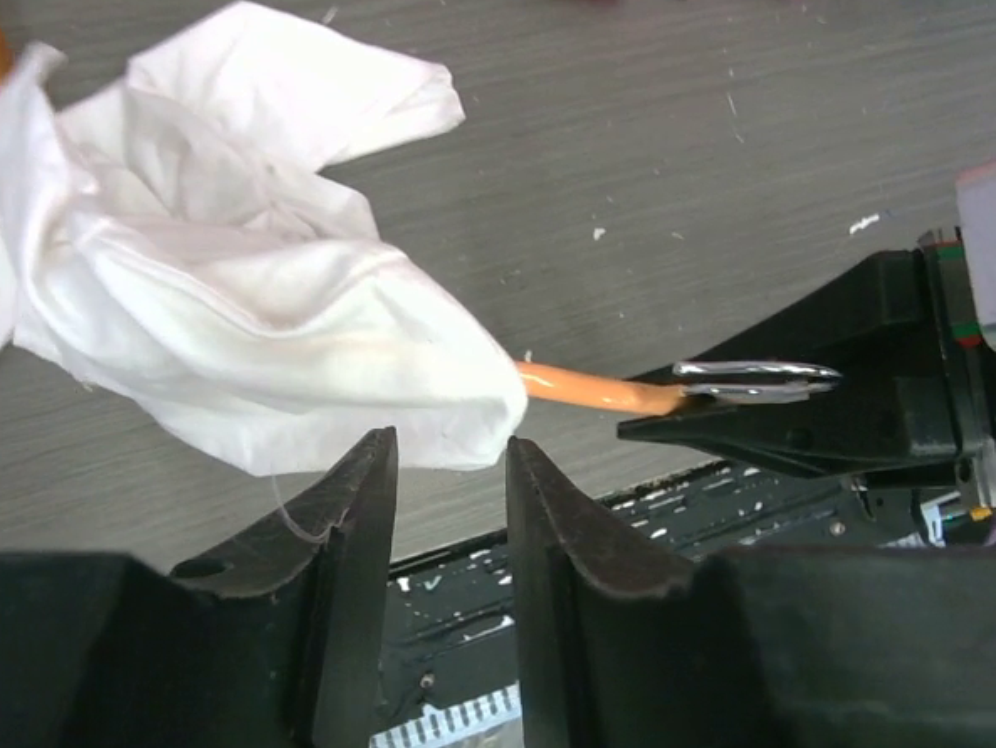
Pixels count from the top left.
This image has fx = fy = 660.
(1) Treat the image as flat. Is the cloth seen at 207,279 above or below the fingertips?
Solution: above
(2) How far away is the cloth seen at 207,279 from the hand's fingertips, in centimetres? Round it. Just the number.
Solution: 10
